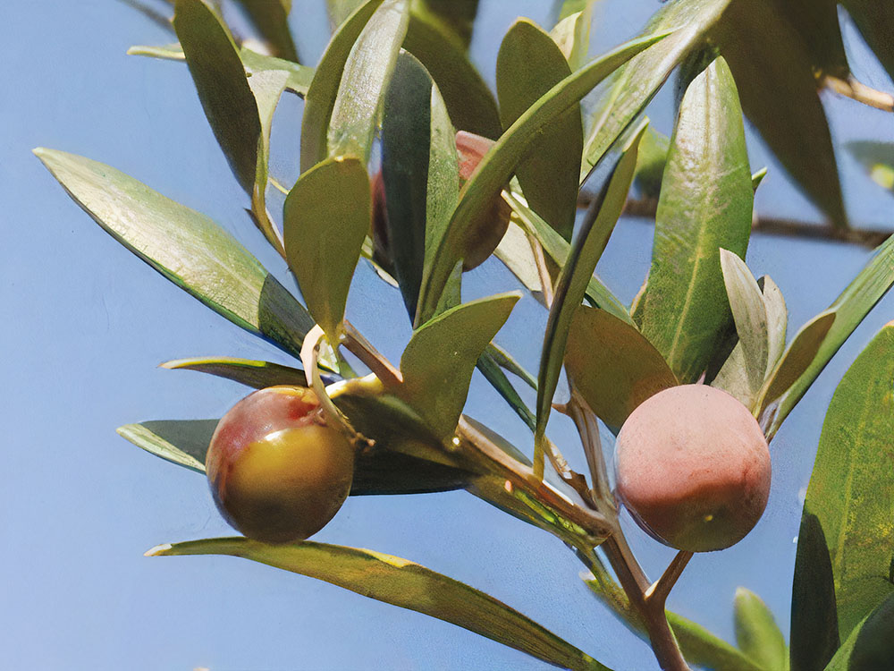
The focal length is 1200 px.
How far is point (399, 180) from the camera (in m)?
0.154
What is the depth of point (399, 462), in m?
0.154
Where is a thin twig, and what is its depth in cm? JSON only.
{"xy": [667, 580], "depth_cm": 15.3}
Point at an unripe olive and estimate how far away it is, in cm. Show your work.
Pixel: (694, 467)
Edge pixels: (665, 390), (722, 547)
Apparent span = sqrt((722 - 665)^2 + (547 - 390)^2) = 167 px
Actual span: about 1.9 cm
Distance = focal length * actual span / apparent span = 1200 * 1.9 / 167 = 13.7 cm
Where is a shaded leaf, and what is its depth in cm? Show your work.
Pixel: (579, 278)
Edge pixels: (534, 461), (644, 125)
Apparent span = sqrt((644 - 534)^2 + (461 - 125)^2) = 354 px
Actual span: about 3.8 cm
Distance = focal length * actual span / apparent span = 1200 * 3.8 / 354 = 12.9 cm
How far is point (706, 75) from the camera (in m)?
0.169
